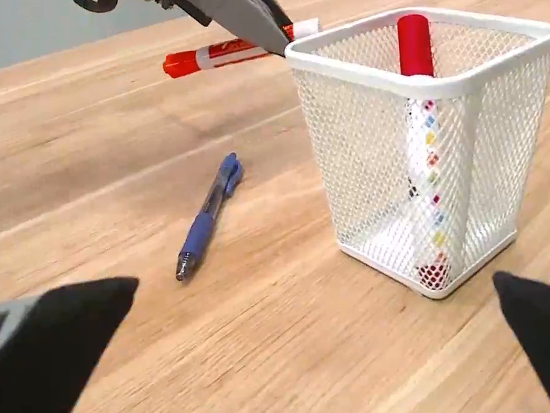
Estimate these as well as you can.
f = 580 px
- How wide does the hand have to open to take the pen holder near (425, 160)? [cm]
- My estimate is 10.7 cm.
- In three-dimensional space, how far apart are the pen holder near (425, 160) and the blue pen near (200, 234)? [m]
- They're about 0.148 m apart.
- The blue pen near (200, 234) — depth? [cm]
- 31.9 cm from the camera.
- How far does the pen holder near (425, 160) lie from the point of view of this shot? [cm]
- About 22.5 cm.
